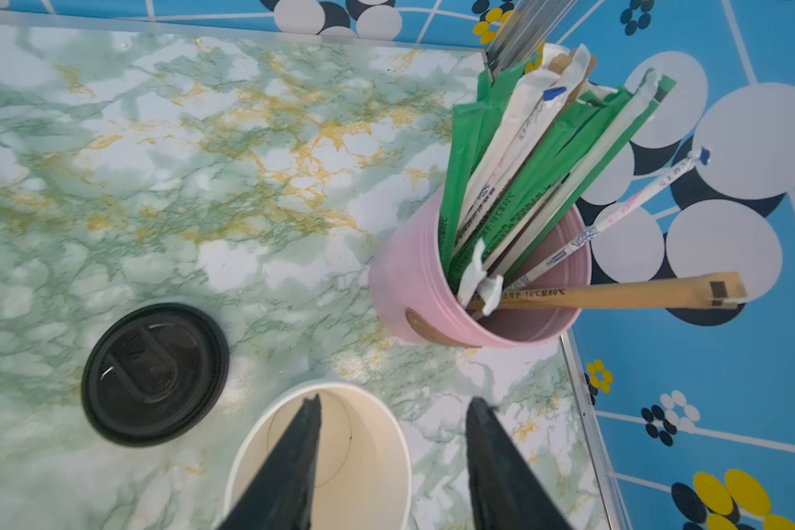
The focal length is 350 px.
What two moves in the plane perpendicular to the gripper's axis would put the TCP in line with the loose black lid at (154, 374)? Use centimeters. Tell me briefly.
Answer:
Move 16.0 cm to the left and 11.2 cm down.
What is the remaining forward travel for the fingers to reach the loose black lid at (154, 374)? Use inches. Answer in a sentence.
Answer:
Only counting the approach direction, the loose black lid at (154, 374) is forward of the fingertip plane by 4.3 in.
